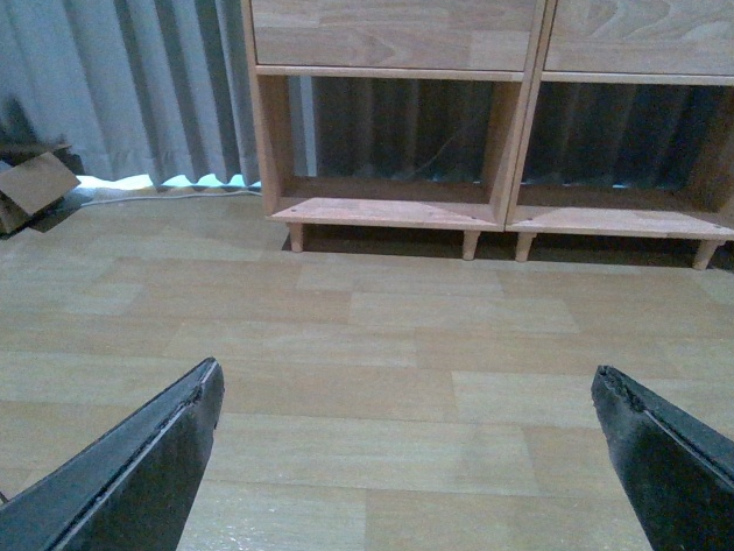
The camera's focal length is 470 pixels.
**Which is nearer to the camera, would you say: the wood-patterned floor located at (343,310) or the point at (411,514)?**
That would be the point at (411,514).

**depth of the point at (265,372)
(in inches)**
That's 33.6 in.

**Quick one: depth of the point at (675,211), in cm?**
124.2 cm.

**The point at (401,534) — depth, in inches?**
The point at (401,534) sits about 23.8 in away.

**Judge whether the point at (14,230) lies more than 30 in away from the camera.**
Yes

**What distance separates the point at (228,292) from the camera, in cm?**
The camera is 106.3 cm from the point at (228,292).

